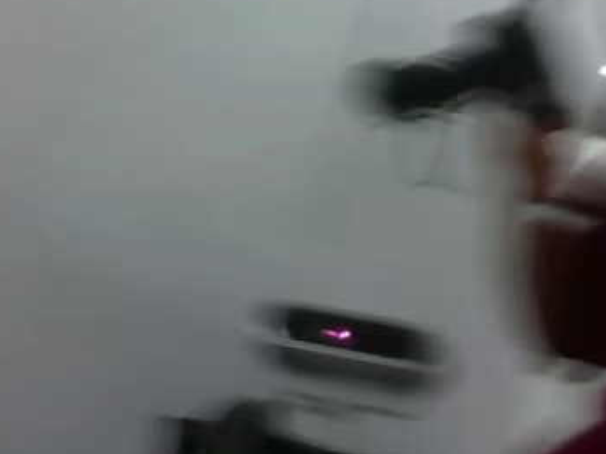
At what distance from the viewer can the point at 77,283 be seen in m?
0.839

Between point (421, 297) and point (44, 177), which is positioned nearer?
point (44, 177)

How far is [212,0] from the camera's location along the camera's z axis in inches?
35.38

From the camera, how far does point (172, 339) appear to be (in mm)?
867

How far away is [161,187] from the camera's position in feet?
2.855

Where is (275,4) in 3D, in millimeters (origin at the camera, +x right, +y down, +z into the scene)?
(-24, -194, 921)

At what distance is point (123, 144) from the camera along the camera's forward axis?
860 mm

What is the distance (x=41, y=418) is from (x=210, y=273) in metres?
0.179

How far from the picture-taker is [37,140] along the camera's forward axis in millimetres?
832

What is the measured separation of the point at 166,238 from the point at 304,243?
123mm

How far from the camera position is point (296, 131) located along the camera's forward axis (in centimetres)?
92.1

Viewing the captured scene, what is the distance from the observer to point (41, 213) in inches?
32.68

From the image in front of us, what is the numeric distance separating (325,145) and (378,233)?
0.090 m

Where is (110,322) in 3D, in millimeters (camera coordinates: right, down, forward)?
(-154, 77, 848)

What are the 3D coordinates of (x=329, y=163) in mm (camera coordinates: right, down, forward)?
(23, -56, 931)

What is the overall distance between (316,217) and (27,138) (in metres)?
0.257

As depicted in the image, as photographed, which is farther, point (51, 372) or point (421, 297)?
point (421, 297)

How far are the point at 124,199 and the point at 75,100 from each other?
0.090m

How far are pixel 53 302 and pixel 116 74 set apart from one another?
19.4 centimetres

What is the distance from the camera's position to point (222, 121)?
89.5cm
